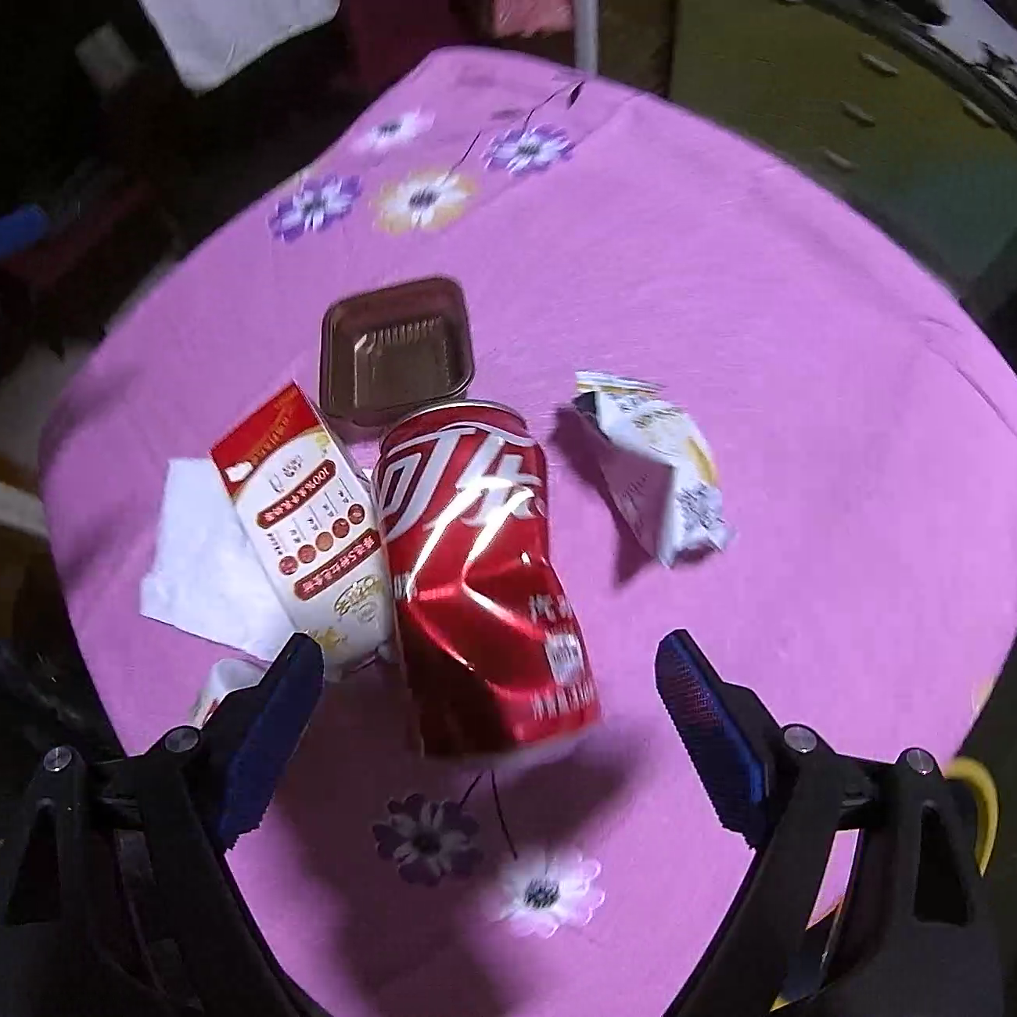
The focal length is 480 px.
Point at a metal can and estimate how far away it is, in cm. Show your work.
Pixel: (494, 655)
Opposite edges: (394, 596), (548, 561)
Apparent size = √((548 - 394)² + (596 - 561)²) = 158 px
True size ≈ 4.4 cm
Distance from the camera = focal length × true size / apparent size = 480 × 4.4 / 158 = 13.4 cm
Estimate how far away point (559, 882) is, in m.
0.160
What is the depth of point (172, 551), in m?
0.219
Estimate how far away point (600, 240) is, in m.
0.235
